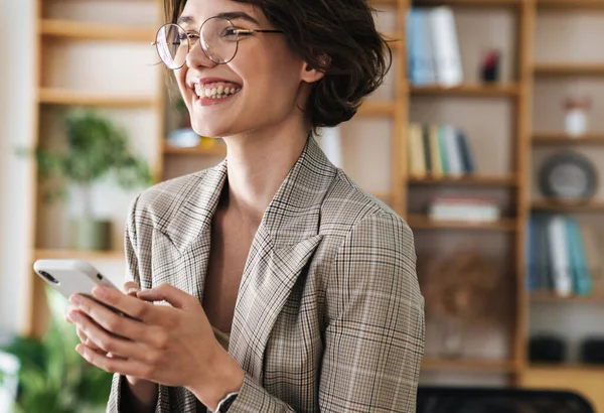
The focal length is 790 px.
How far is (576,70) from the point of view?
420cm

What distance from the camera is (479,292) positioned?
13.3 ft

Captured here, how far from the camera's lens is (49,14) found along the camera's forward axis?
4242 millimetres

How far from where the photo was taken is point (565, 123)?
439cm

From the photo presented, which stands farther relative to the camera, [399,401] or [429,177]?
[429,177]

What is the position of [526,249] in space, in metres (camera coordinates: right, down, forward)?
(1.20, 0.23, 4.20)

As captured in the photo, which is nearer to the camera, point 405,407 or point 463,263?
point 405,407

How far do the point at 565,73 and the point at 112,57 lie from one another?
2477 millimetres

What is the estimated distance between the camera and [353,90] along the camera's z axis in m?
1.21

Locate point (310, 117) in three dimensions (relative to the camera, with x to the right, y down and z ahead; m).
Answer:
(0.01, -0.14, 1.22)

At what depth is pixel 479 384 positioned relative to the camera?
4.40 m

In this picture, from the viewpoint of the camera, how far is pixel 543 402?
68.3 inches

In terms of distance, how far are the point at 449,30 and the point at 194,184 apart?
3.10 metres

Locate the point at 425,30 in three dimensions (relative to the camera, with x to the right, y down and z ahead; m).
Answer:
(0.64, -0.92, 4.10)

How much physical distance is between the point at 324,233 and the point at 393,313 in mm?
144

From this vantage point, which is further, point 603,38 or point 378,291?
point 603,38

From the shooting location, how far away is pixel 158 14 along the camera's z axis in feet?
13.8

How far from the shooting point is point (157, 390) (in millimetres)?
1136

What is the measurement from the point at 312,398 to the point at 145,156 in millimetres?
3389

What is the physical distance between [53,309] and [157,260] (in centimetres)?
274

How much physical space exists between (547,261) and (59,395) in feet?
8.35
